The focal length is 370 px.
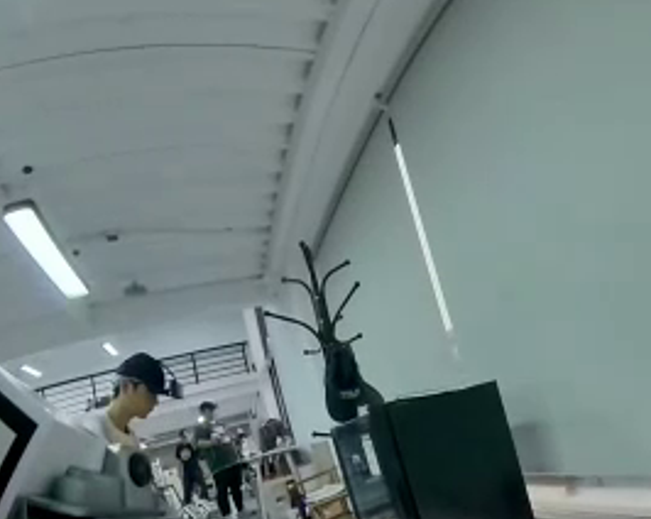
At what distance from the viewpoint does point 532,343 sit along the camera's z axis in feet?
3.34

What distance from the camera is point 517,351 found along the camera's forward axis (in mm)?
1086

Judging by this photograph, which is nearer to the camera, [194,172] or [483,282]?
[483,282]

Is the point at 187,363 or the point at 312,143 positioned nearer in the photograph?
the point at 312,143

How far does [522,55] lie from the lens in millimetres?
1096

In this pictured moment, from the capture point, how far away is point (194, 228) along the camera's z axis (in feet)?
11.21

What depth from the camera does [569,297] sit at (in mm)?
888

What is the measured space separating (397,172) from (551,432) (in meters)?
1.42

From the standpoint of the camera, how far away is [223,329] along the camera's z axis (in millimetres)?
7920

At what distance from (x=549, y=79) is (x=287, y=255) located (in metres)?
2.86

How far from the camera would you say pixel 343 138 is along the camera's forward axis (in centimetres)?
239.1

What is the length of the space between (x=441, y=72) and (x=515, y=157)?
628mm

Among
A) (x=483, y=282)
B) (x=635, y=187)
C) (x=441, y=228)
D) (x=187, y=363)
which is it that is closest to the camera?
(x=635, y=187)

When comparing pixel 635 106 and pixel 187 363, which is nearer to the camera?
pixel 635 106

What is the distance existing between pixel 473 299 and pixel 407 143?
85.6cm

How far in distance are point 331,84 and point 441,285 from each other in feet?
4.04

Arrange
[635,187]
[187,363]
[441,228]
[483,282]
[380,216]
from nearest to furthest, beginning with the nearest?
[635,187] < [483,282] < [441,228] < [380,216] < [187,363]

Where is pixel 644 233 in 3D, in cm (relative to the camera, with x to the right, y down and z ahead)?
(70.3, -11.8, 67.3)

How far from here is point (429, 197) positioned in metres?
1.62

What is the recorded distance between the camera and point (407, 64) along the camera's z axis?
71.55 inches

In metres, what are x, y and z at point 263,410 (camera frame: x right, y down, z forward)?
(-1.280, 2.655, 6.896)

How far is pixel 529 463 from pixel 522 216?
33.61 inches

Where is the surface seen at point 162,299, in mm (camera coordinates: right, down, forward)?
(-1693, 338, 4147)
